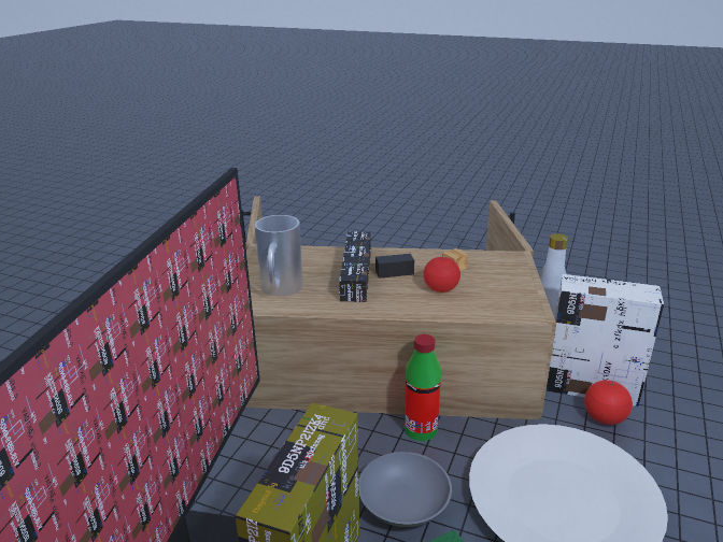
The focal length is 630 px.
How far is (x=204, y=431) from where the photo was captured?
28.94 inches

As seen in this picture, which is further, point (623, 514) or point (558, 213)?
point (558, 213)

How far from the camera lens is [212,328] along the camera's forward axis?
0.732 meters

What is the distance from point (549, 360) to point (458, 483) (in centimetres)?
23.2

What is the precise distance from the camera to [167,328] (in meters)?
0.623

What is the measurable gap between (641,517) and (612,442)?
154mm

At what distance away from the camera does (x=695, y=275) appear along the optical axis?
56.31 inches

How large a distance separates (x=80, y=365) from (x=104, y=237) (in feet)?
4.139

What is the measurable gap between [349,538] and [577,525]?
304mm

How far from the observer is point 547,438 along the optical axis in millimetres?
948

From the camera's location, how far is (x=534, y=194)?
1.901 metres

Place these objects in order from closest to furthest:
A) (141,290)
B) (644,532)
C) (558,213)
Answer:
1. (141,290)
2. (644,532)
3. (558,213)

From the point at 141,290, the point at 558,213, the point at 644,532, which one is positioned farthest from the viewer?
the point at 558,213

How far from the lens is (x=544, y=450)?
936 millimetres

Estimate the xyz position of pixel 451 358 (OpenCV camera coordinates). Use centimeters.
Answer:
(13.9, 13.5, 96.5)

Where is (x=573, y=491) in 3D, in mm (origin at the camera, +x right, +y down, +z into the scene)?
(296, 308, 870)

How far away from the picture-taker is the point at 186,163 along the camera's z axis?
2.190m

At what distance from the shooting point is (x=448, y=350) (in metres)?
0.958

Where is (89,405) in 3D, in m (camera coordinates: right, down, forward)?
(-0.218, 0.108, 0.505)

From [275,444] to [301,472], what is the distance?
1.117 ft

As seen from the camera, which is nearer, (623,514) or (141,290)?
(141,290)

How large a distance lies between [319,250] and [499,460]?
0.489 metres
